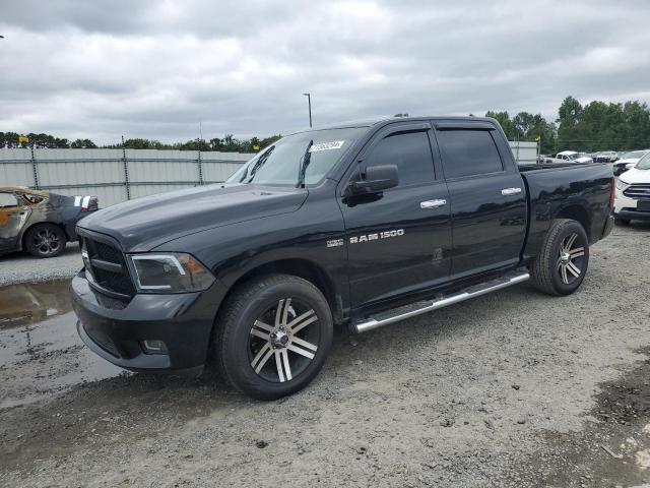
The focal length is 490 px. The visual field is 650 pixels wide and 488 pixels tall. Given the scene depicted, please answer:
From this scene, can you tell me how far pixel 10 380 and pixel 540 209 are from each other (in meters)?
4.95

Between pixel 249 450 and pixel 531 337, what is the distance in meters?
2.70

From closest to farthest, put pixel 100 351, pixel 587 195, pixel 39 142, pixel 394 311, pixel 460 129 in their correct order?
pixel 100 351 → pixel 394 311 → pixel 460 129 → pixel 587 195 → pixel 39 142

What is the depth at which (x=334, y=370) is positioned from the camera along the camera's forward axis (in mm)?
3770

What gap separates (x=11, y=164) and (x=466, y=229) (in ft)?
54.3

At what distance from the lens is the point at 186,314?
9.62ft

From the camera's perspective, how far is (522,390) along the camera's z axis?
3.30 m

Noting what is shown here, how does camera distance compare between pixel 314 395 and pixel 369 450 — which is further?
pixel 314 395

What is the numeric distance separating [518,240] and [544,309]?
31.9 inches

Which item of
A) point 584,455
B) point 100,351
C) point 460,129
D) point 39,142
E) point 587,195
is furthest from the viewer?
point 39,142

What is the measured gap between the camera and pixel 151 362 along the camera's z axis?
3.01m

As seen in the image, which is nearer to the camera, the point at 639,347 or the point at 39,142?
the point at 639,347

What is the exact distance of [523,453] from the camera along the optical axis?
2625 mm

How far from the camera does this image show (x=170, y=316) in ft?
9.53

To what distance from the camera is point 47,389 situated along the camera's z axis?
3684mm

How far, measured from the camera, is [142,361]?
303 centimetres

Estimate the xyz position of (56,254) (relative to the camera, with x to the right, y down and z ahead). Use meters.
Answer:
(-5.22, 0.21, 9.59)

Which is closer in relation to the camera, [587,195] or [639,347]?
[639,347]

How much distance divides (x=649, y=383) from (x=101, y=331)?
3.65 meters

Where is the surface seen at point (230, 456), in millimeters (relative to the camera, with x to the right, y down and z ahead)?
(-524, 1173, 2721)

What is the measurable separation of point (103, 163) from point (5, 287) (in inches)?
477

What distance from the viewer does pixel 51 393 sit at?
11.8ft

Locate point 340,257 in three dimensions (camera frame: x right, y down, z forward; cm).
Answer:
(11, 10, 352)
